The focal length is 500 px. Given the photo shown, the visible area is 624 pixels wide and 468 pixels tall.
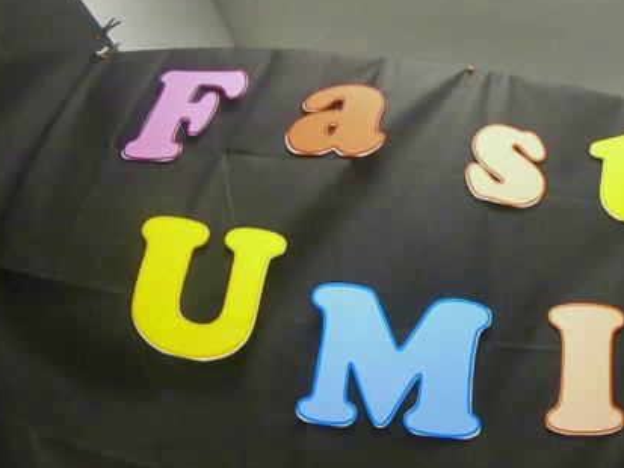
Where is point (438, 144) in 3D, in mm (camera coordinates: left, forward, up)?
(-278, 1075, 237)

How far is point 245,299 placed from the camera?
0.968 meters

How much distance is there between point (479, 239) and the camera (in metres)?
0.953

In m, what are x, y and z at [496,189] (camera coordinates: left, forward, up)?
(-0.392, 0.997, 0.116)

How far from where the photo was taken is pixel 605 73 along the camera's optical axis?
2.035 meters

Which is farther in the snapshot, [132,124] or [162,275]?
[132,124]

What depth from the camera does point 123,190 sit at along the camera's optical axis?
3.647ft

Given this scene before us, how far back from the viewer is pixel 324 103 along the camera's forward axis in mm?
1146

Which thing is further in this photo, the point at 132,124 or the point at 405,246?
the point at 132,124

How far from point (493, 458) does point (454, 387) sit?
0.561 feet

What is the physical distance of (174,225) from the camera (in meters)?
1.053

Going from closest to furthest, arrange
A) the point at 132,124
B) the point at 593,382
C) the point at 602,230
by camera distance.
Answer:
the point at 593,382, the point at 602,230, the point at 132,124

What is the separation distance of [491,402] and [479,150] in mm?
632

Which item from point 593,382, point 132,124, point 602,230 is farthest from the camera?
point 132,124

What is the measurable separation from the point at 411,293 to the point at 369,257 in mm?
120

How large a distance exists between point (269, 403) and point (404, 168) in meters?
0.624

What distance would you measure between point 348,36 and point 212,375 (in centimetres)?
232.8

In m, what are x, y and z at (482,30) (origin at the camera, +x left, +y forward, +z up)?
(-0.763, 2.205, 1.214)

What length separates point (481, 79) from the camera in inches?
45.67

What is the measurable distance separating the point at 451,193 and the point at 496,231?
0.449ft

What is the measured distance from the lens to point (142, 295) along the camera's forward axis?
1.001 m

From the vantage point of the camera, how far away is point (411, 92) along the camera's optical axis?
114.6 cm

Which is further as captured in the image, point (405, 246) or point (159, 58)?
point (159, 58)
